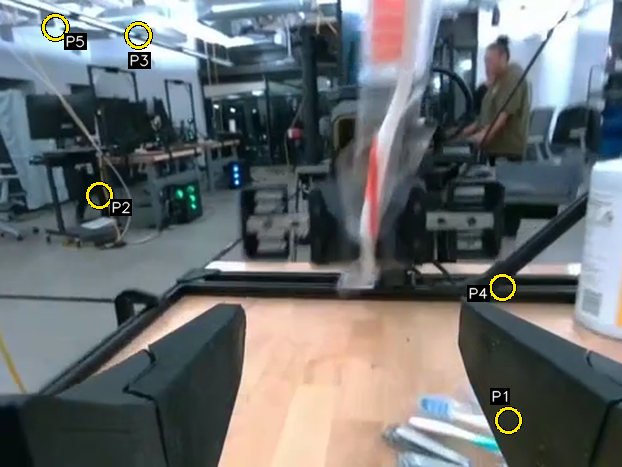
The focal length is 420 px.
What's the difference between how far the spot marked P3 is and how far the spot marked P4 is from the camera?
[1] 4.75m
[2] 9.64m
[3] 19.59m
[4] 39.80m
1
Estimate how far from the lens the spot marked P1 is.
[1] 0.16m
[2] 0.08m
2
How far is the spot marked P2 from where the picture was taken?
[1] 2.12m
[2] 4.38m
2
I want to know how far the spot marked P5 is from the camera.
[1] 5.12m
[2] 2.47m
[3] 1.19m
1
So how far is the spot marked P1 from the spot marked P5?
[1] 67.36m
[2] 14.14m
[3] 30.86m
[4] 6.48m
4
